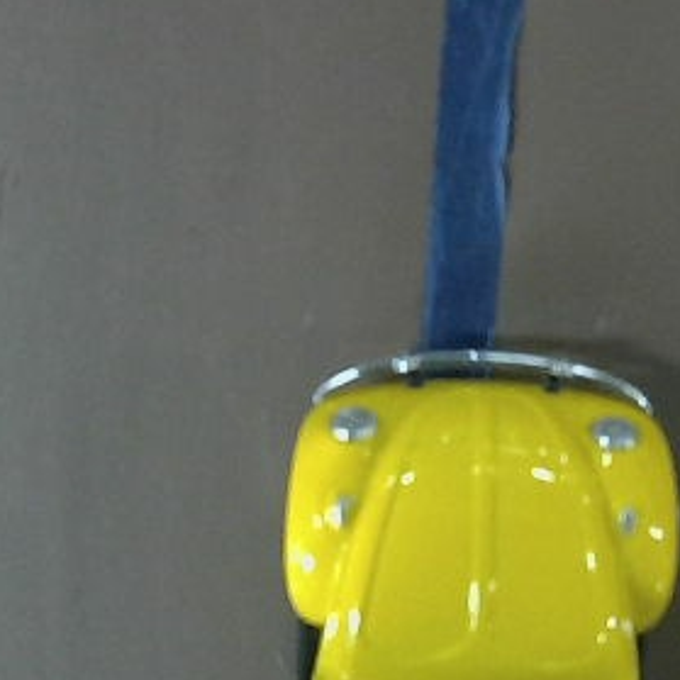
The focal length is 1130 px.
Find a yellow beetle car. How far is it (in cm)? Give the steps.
Position in the image: (483, 493)
Edge pixels: (313, 656), (637, 656)
Span in pixels = 637 - 313 = 324 px
Physical span ≈ 3.7 cm
Depth = focal length * physical span / span in pixels = 1130 * 3.7 / 324 = 12.9 cm
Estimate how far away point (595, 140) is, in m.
0.153
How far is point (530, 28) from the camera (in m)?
0.151
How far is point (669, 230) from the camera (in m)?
0.154
